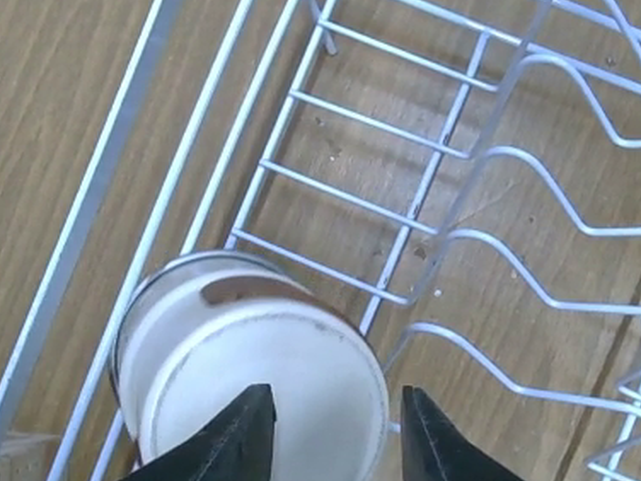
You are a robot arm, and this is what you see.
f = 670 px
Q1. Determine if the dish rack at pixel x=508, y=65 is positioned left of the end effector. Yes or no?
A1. no

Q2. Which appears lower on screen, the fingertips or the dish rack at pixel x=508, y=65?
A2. the fingertips

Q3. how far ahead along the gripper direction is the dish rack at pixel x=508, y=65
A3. 17.9 centimetres

